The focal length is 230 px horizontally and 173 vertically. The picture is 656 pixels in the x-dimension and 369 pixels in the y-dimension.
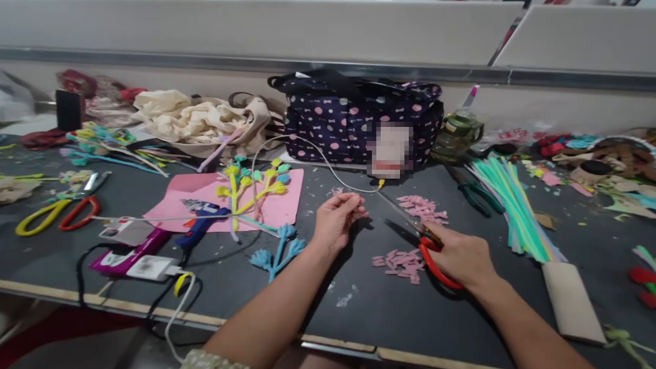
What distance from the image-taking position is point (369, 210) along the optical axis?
19.35 inches

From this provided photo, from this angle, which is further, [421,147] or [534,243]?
[421,147]

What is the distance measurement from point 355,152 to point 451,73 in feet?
1.000

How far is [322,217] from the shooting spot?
0.403m

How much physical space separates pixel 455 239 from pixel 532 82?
1.727ft

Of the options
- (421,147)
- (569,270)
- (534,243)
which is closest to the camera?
(569,270)

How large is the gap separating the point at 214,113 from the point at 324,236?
51.1cm

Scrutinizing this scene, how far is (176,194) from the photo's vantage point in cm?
57.3

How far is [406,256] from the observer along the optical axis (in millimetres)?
400

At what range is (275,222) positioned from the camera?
1.627 feet

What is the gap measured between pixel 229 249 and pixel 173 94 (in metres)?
0.533

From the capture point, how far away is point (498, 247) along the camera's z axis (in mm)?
401

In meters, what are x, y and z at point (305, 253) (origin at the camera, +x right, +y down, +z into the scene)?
(-0.030, 0.134, 0.363)

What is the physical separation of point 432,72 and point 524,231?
18.70 inches

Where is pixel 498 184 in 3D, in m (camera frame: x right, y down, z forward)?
(0.379, 0.000, 0.475)

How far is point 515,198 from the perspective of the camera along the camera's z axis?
0.441m

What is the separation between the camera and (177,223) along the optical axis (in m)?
0.510

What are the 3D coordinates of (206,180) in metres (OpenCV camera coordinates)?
(-0.281, -0.016, 0.592)

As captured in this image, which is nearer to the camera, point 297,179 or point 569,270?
point 569,270

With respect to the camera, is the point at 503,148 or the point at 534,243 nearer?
the point at 534,243

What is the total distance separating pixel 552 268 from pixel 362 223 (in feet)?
1.051

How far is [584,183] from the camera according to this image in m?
0.493

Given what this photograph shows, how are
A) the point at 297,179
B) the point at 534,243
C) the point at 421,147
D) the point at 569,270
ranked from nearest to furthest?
the point at 569,270 → the point at 534,243 → the point at 421,147 → the point at 297,179
